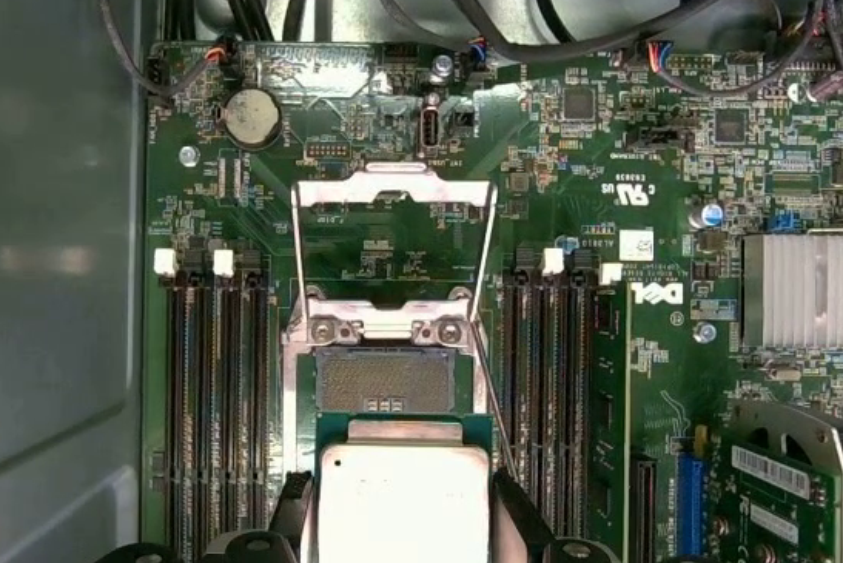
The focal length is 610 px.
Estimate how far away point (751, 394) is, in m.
0.229
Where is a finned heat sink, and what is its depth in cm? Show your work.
Pixel: (800, 287)
Edges: (802, 235), (802, 347)
Span in the image = 347 - 235 = 112 px
Actual span ≈ 4.1 cm
Depth = focal length · actual span / span in the image = 610 · 4.1 / 112 = 22.3 cm
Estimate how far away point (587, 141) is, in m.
0.230
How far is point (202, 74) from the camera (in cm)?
22.9
